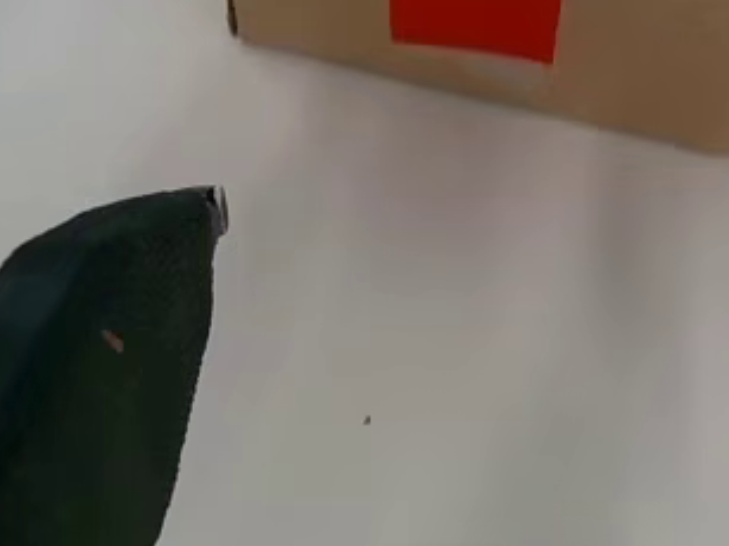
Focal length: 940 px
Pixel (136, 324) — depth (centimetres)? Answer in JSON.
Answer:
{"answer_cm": 8}
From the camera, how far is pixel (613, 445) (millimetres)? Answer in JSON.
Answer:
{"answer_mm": 191}
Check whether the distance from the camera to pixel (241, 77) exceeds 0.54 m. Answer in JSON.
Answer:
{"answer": false}
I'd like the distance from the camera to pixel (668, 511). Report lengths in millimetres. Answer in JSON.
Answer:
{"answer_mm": 184}
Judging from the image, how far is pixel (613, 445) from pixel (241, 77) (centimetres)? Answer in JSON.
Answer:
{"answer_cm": 14}
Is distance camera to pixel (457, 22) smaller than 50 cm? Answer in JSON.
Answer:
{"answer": true}
